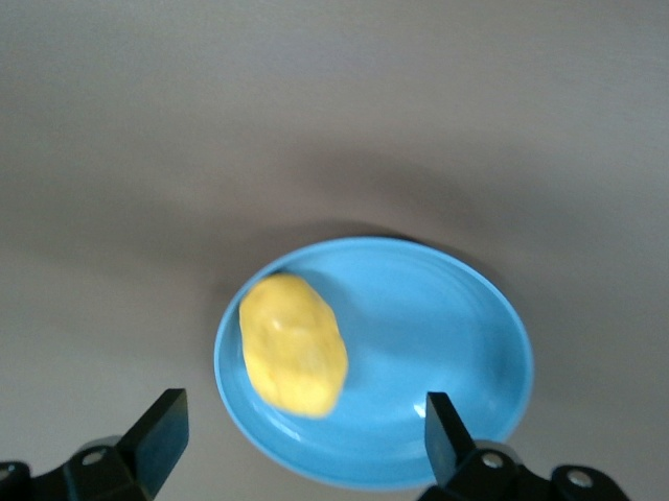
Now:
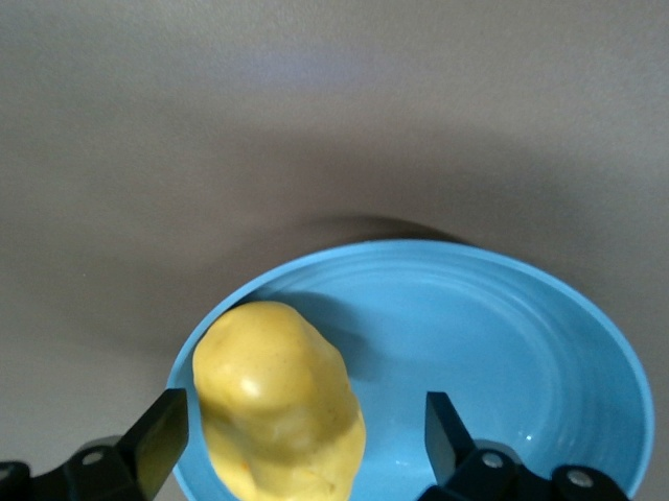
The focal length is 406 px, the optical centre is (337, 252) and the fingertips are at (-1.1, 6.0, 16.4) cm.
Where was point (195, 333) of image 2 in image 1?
[241, 290]
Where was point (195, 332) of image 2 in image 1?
[241, 290]
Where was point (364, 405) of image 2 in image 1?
[347, 344]
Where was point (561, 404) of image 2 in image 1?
[480, 357]
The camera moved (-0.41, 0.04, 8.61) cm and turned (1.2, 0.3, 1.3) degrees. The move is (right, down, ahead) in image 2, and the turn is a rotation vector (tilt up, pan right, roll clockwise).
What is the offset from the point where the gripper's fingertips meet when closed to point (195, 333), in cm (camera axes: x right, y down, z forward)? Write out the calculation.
Same point in image 1: (241, 290)
Lens distortion: small
With the camera's turn undone = (241, 290) rotated by (-1.2, -0.3, -1.3) degrees = (240, 301)
Shift in x = 240 − 195 = 45 px
Pixels from centre = 240 − 337 = -97 px
Depth = (focal length × move right − pixels from centre × move ahead) ÷ shift = (406 × (-0.41) − (-97) × 8.61) ÷ 45 = (-166.46 − (-835.17)) ÷ 45 = 668.71 ÷ 45 = 14.9 cm
Right of the camera = (x − centre x) × depth ÷ focal length = (195 − 337) × 14.9 ÷ 406 = -5.2 cm
Down from the camera = (y − centre y) × depth ÷ focal length = (333 − 252) × 14.9 ÷ 406 = 3.0 cm
Offset = (right, down, depth) − fingertips = (-5.2, 3.0, 14.9) − (-1.1, 6.0, 16.4) = (-4.1, -3.0, -1.5) cm
Between the fingers? no
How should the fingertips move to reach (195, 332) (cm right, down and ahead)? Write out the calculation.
Same point in image 1: (241, 290)
Lens distortion: small
With the camera's turn undone = (241, 290) rotated by (-1.2, -0.3, -1.3) degrees = (240, 301)
Shift in x = 240 − 195 = 45 px
Pixels from centre = 240 − 337 = -97 px
Depth = (focal length × move right − pixels from centre × move ahead) ÷ shift = (406 × (-0.41) − (-97) × 8.61) ÷ 45 = (-166.46 − (-835.17)) ÷ 45 = 668.71 ÷ 45 = 14.9 cm
Right of the camera = (x − centre x) × depth ÷ focal length = (195 − 337) × 14.9 ÷ 406 = -5.2 cm
Down from the camera = (y − centre y) × depth ÷ focal length = (332 − 252) × 14.9 ÷ 406 = 2.9 cm
Offset = (right, down, depth) − fingertips = (-5.2, 2.9, 14.9) − (-1.1, 6.0, 16.4) = (-4.1, -3.1, -1.5) cm
Between the fingers? no
